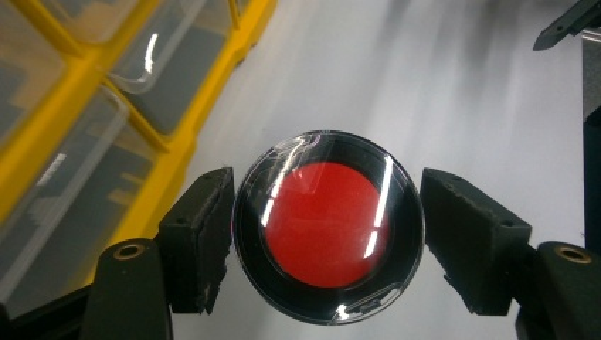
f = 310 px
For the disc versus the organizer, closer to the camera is the disc.
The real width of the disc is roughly 5.1 centimeters.
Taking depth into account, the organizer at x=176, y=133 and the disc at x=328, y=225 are 17.5 centimeters apart.
